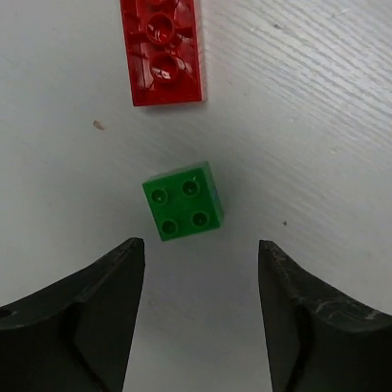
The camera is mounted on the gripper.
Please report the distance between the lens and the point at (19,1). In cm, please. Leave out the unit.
19.4
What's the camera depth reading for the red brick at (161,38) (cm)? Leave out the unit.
17.1
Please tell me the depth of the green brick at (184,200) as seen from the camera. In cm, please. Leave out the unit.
18.0
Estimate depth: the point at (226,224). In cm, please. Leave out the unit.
20.3
